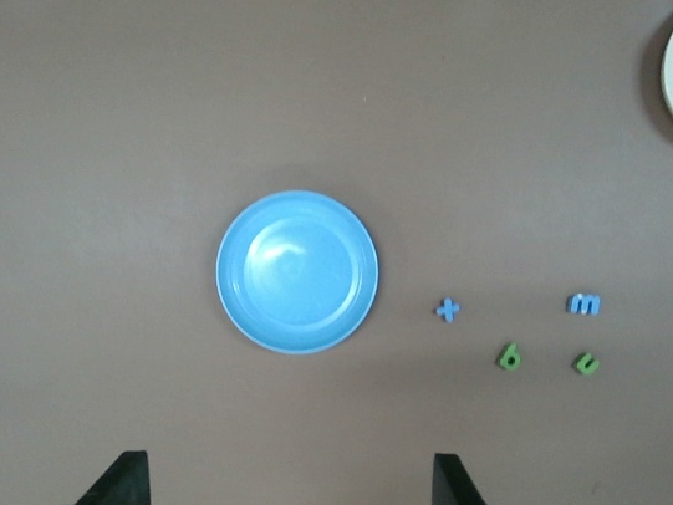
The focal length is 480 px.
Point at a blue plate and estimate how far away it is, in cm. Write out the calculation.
Pixel: (296, 271)
Opposite edges: (297, 190), (297, 352)
Size in the image = 352 - 190 = 162 px
Physical size ≈ 19.9 cm
Distance = focal length × physical size / size in the image = 480 × 19.9 / 162 = 59.0 cm
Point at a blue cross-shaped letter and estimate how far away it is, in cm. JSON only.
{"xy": [448, 309], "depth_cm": 62.1}
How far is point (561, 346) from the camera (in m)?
0.634
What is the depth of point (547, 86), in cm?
60.8
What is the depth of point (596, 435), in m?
0.644
